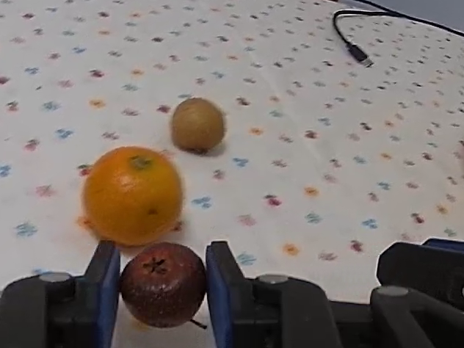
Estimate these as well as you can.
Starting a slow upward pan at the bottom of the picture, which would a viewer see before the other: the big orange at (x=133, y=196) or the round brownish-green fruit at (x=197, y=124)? The big orange.
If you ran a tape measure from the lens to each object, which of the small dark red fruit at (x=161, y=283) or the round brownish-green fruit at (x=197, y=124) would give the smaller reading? The small dark red fruit.
